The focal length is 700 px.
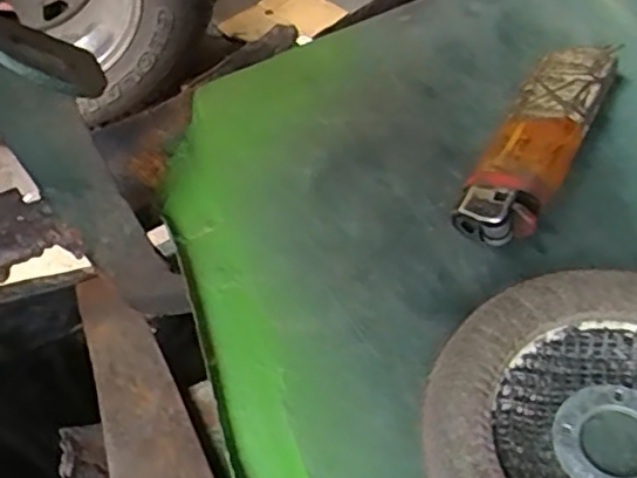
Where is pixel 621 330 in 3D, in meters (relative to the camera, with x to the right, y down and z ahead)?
(0.074, 0.022, 0.169)

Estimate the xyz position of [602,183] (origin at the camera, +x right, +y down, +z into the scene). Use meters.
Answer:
(0.084, -0.016, 0.206)

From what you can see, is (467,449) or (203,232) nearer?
(467,449)

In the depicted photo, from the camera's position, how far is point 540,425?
0.529ft

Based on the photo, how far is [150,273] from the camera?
10.33 inches

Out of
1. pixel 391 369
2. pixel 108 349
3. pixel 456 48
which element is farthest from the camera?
pixel 108 349

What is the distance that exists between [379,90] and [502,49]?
0.05 metres

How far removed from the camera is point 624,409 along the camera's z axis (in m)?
0.16

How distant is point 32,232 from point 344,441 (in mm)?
157

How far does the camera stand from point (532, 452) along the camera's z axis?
0.515 feet

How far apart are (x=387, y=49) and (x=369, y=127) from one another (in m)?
0.04

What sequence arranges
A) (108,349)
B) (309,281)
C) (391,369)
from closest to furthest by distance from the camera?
(391,369) < (309,281) < (108,349)

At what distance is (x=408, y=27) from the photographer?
264 millimetres

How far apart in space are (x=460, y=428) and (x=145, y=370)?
210mm

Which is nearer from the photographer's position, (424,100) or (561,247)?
(561,247)

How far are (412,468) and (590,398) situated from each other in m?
0.04

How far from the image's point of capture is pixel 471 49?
24.9 cm

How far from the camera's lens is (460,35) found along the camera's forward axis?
257 mm

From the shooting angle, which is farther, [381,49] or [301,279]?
[381,49]

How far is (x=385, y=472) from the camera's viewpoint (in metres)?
0.16

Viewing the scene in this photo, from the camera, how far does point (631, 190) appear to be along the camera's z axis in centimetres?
20.1

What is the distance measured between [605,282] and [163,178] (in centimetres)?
17.1

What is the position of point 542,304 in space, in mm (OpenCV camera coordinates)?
(55, 16, 172)
